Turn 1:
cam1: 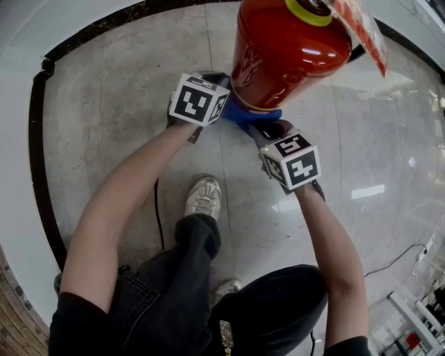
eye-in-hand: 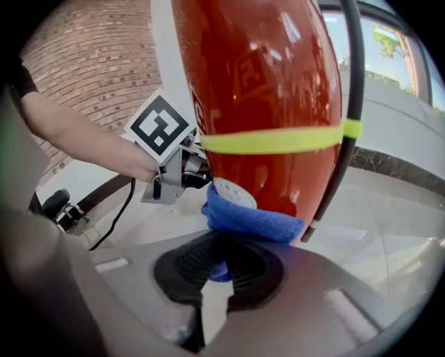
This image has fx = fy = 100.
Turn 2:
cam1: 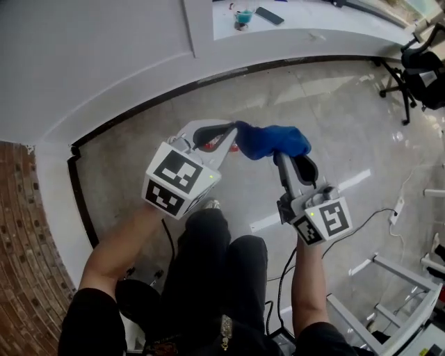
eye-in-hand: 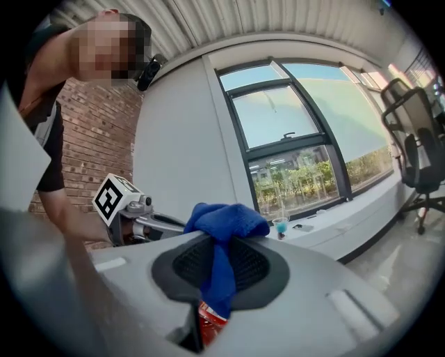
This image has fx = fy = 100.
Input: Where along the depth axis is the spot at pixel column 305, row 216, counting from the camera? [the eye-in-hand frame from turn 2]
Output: Maybe 736 mm.
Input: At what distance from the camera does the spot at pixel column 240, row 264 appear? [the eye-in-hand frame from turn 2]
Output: Looks like 80 mm.
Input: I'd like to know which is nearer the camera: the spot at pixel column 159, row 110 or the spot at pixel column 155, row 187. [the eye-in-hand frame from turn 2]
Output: the spot at pixel column 155, row 187
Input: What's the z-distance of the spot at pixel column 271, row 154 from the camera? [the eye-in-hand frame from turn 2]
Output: 922 mm.
